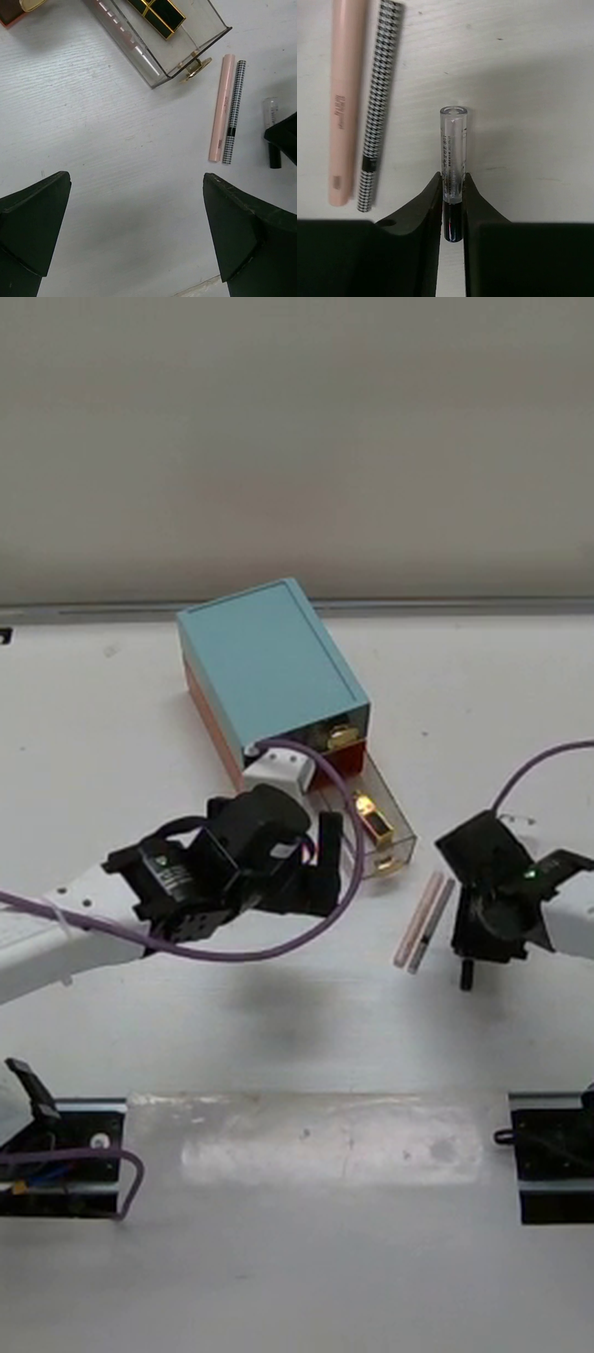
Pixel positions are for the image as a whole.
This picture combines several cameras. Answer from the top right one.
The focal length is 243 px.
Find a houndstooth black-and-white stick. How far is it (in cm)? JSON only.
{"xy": [379, 99], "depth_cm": 12.9}
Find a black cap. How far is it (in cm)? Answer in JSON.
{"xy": [453, 224], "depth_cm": 14.6}
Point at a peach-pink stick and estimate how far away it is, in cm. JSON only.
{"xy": [345, 99], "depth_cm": 13.4}
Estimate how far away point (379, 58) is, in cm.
12.0
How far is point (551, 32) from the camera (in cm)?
11.5
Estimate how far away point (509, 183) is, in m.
0.16
